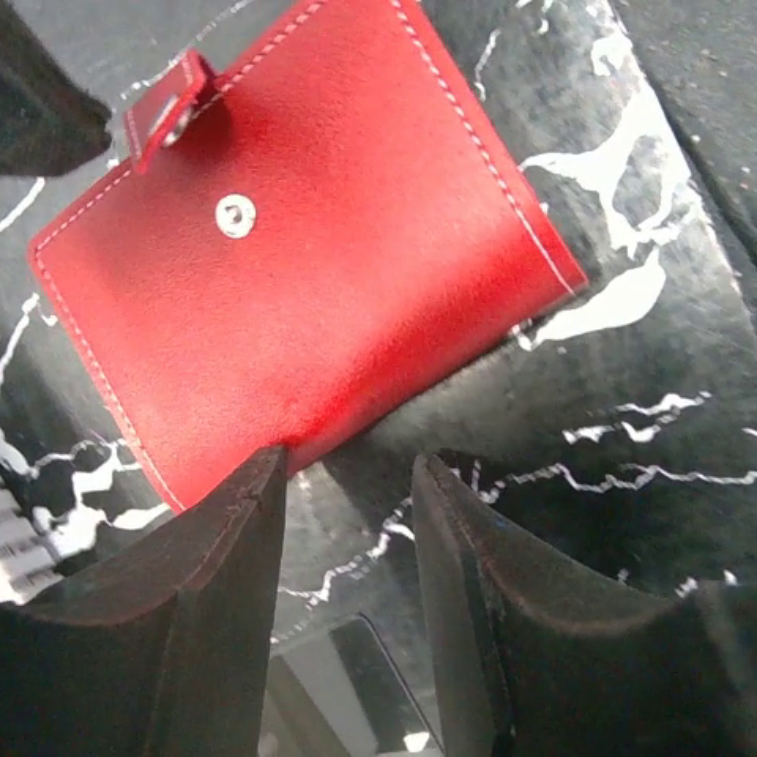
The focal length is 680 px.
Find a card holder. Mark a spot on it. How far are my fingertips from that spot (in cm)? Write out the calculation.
Where the fingertips would meet: pixel (345, 466), depth ≈ 14.9 cm
Card holder: pixel (316, 248), depth ≈ 13.7 cm
Ahead = object depth − fingertip depth = 13.7 − 14.9 = -1.2 cm
Right of the fingertips ≈ -0.6 cm
Down from the fingertips ≈ -4.5 cm
Distance = √(ahead² + right² + down²) = √((-1.2)² + (-0.6)² + (-4.5)²) = 4.7 cm
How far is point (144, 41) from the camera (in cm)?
16.7
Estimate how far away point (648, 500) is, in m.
0.136
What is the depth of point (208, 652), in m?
0.075
